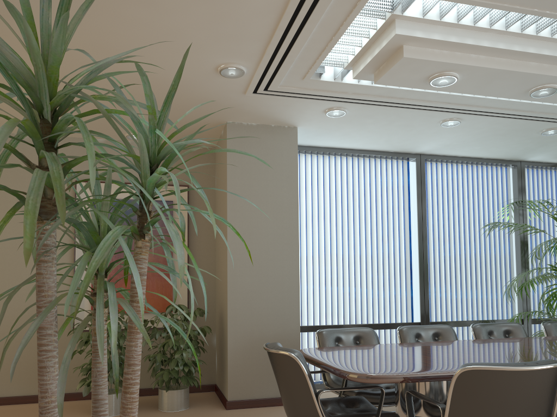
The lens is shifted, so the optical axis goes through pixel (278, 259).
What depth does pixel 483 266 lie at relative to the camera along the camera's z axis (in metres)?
6.75

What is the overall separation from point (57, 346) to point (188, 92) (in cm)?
367

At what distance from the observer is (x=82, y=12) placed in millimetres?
1175

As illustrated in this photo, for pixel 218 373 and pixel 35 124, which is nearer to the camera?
pixel 35 124

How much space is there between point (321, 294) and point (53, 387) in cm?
507

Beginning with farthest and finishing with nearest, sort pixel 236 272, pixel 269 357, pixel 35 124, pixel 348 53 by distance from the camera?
pixel 236 272, pixel 348 53, pixel 269 357, pixel 35 124

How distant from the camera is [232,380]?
4985 mm

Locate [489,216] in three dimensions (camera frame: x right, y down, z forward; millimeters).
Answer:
(3018, -618, 6868)

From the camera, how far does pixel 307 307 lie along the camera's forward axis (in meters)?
6.09

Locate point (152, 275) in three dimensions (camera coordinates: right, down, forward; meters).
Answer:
(-1.50, 0.19, 5.71)

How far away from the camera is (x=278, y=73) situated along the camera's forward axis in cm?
398

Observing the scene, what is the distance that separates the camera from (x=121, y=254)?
563 cm

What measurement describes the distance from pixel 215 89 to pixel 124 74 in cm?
78

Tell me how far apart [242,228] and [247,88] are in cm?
146

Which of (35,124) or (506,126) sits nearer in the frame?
(35,124)

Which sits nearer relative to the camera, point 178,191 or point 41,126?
point 178,191

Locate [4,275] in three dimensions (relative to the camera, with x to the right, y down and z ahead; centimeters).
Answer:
(-305, 17, 534)

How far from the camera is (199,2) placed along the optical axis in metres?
3.01

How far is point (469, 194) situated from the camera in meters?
6.74

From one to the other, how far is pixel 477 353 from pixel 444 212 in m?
3.49

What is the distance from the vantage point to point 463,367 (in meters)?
2.39

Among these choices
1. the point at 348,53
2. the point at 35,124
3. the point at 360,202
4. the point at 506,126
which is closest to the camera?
the point at 35,124

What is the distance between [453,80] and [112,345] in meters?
3.48
